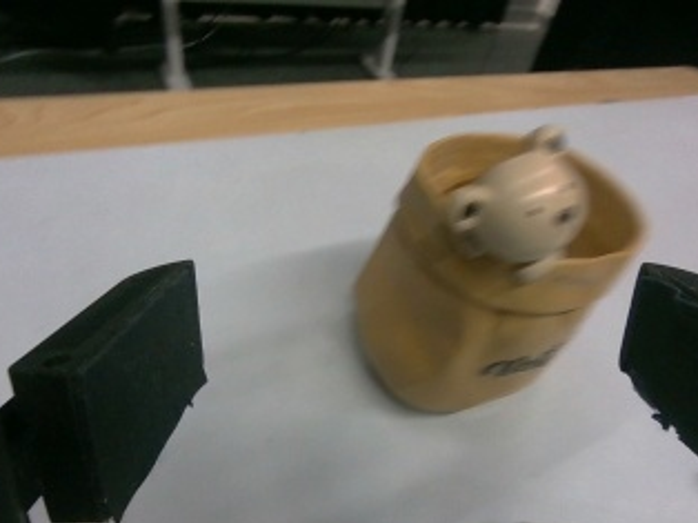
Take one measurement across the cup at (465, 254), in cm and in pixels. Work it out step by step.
True span ≈ 7.1 cm
Edge pixels: (398, 201), (569, 336)
Span in the image = √((569 − 398)² + (336 − 201)²) = 218 px
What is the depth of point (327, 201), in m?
0.255
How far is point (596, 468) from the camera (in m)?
0.174
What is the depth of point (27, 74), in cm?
143.3
